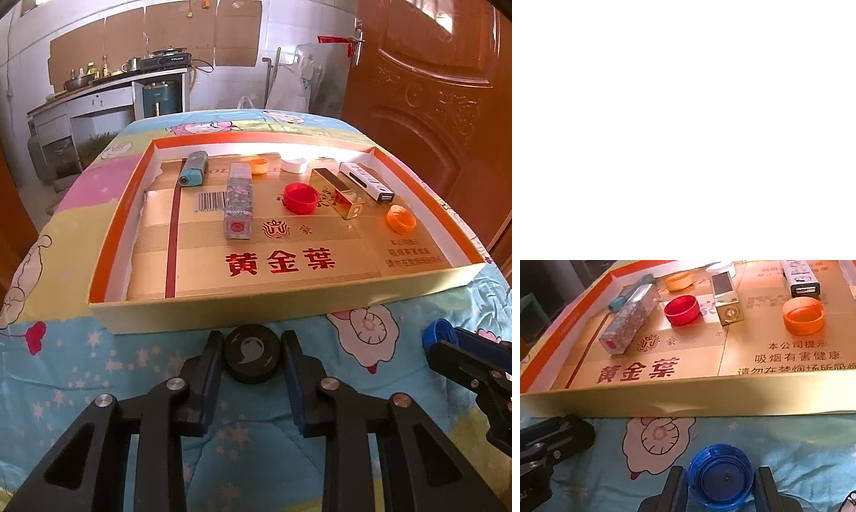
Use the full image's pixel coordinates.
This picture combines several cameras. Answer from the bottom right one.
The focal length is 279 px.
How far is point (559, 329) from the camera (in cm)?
25.5
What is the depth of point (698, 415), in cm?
16.4
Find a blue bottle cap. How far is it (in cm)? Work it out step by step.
Pixel: (721, 484)
Endpoints: (717, 509), (723, 444)
Apparent span = sqrt((723 - 717)**2 + (509 - 444)**2) = 65 px
Physical span ~ 3.0 cm
Depth = focal length * physical span / apparent span = 279 * 3.0 / 65 = 12.9 cm
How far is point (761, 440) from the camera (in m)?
0.14
